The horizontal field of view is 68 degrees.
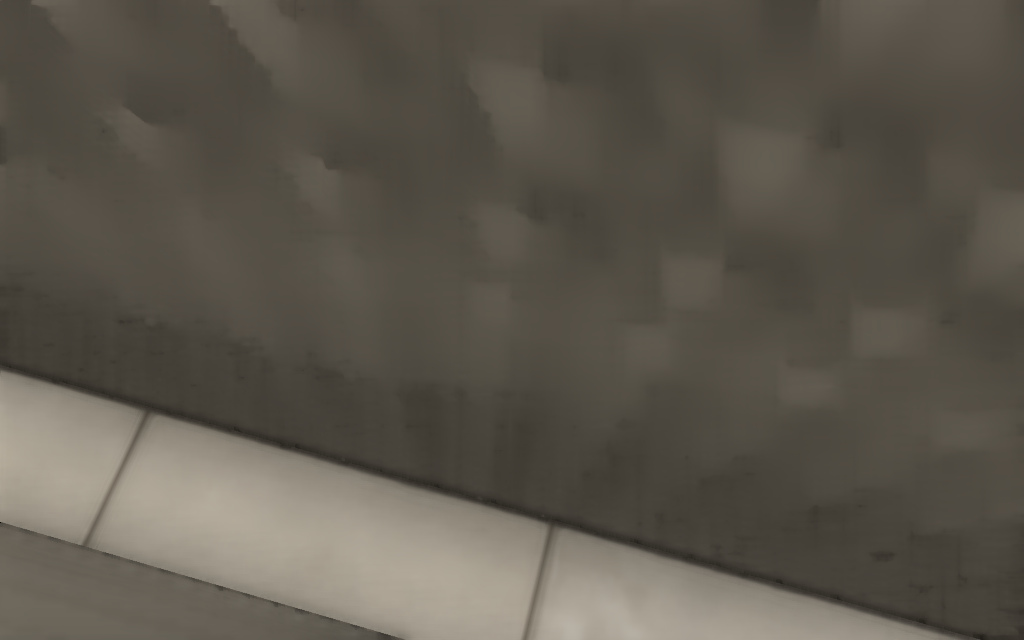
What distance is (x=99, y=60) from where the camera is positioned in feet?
0.536

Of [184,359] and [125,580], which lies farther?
[184,359]

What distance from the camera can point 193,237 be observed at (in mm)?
239

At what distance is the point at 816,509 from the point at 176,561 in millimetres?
405

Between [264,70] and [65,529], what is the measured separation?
478mm

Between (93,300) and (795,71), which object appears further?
(93,300)

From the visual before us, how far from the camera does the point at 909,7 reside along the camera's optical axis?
0.102 metres

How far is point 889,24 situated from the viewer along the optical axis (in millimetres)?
105

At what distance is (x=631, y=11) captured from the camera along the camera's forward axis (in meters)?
0.114

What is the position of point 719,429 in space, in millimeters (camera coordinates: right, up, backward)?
(74, -39, -273)

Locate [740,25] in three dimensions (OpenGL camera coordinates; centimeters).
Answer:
(3.4, 4.3, -11.2)

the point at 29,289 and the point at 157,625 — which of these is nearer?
the point at 157,625

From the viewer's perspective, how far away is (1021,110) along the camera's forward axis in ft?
0.368

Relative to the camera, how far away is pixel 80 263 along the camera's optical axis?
29.2 centimetres

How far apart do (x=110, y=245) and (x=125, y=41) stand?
130 mm

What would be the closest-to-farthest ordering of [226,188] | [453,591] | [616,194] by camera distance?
[616,194] → [226,188] → [453,591]

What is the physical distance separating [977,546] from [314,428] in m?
0.347

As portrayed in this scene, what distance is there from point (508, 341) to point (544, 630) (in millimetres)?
324

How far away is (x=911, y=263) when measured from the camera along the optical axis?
153mm

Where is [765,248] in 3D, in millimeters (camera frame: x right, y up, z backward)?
(54, 15, -162)

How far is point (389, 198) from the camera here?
18.5 cm

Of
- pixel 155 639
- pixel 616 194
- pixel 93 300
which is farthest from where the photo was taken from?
pixel 93 300

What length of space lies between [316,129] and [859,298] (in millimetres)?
126
